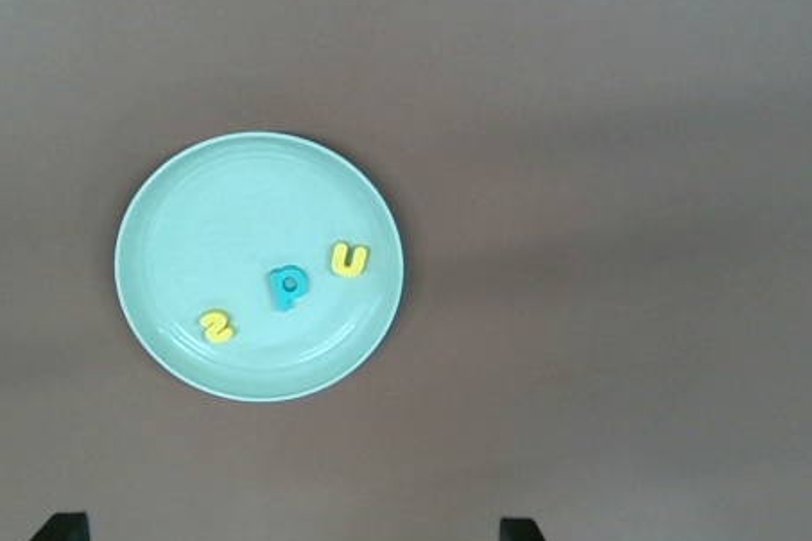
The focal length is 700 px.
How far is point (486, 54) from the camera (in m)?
0.462
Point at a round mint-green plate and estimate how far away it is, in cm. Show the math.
Location: (244, 296)
Opposite edges: (115, 266), (402, 266)
Size in pixels = 402 - 115 = 287 px
Real size ≈ 19.8 cm
Depth = focal length · real size / size in pixels = 700 · 19.8 / 287 = 48.3 cm
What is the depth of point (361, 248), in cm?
49.4
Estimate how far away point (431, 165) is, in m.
0.486
